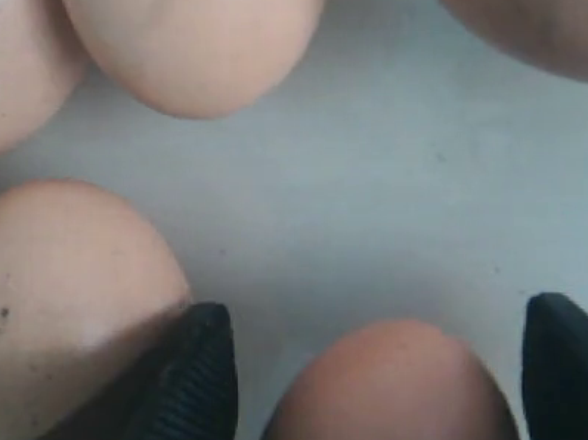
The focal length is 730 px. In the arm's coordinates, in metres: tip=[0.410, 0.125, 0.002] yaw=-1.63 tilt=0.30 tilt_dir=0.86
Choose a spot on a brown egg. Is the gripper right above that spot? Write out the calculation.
Brown egg: at (392, 437)
Spot straight below the gripper: (378, 353)
Offset right in the picture ~ 0.008 m
Offset up in the picture ~ 0.001 m
Picture right, in the arm's axes = (cos(yaw), sin(yaw)) = (cos(-1.63), sin(-1.63)) = (-0.059, -0.998)
Picture up, in the arm's axes = (-sin(yaw), cos(yaw)) = (0.998, -0.059)
Move = offset right * picture right + offset up * picture up = 0.008 * (-0.059, -0.998) + 0.001 * (0.998, -0.059) = (0.001, -0.008) m
Target = tip + move = (0.410, 0.125) + (0.001, -0.008) = (0.411, 0.117) m
Length of the move = sqrt(0.001**2 + (-0.008)**2) = 0.008 m
Lined up (within 0.02 m)? 0.008 < 0.02, so yes
